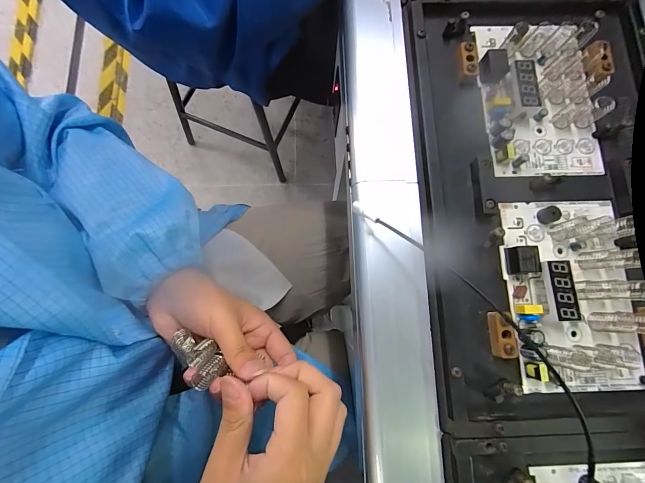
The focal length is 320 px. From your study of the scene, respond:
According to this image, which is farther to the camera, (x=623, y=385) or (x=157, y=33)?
(x=157, y=33)

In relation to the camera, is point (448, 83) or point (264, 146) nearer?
point (448, 83)

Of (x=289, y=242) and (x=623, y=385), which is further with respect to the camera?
(x=289, y=242)

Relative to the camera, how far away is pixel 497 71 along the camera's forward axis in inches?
10.34

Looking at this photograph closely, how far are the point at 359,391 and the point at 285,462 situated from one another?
258 mm

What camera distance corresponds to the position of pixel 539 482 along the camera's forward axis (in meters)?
0.211

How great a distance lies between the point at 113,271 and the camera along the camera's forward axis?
0.792 feet

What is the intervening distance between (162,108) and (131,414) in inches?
44.10

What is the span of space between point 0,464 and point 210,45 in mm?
342

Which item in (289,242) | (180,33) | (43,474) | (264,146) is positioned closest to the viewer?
(43,474)

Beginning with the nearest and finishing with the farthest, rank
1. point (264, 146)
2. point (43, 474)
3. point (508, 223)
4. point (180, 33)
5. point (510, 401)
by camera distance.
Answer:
point (43, 474) → point (510, 401) → point (508, 223) → point (180, 33) → point (264, 146)

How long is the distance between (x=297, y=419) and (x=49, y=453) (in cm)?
13.8

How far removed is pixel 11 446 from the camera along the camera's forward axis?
6.43 inches

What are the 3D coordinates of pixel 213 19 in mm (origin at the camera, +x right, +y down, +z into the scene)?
(-96, -196, 283)

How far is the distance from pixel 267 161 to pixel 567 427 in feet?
3.281

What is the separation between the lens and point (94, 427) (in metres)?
0.203

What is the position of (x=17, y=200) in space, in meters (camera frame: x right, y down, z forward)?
(-0.187, -0.025, 0.196)

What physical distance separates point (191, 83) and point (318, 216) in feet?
1.189

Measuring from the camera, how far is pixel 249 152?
42.04 inches

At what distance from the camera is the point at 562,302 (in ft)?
0.704

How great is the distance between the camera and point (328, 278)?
48.6 cm

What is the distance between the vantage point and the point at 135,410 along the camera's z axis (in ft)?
0.758

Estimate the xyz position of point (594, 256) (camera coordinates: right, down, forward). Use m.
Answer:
(0.199, 0.011, 0.234)
